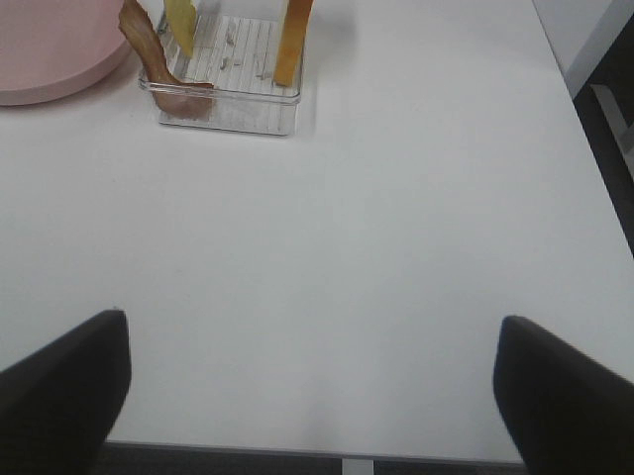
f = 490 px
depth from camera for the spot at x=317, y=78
~0.495 meters.
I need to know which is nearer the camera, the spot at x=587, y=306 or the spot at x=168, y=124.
The spot at x=587, y=306.
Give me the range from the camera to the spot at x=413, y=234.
~0.401 meters.
